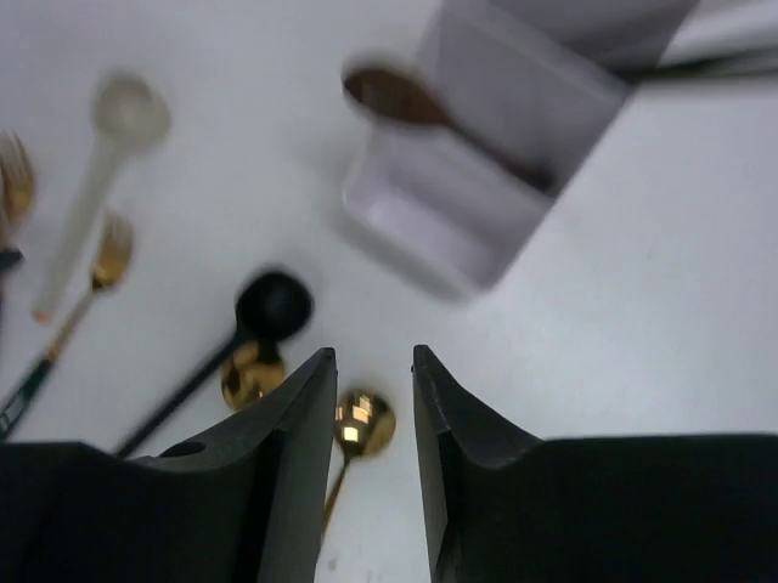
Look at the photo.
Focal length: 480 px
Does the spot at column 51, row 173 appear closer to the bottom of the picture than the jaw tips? no
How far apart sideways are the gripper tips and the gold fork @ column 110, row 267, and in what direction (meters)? left by 0.188 meters
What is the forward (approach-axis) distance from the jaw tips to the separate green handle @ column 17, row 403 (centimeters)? 7.1 centimeters
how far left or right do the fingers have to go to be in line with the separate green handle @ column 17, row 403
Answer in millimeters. left by 248 millimeters
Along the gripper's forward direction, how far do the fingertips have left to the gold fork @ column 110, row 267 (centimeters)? 14.5 centimeters
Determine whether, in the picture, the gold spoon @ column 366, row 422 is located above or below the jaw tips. below
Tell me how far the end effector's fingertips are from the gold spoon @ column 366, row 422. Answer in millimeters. 162 millimeters
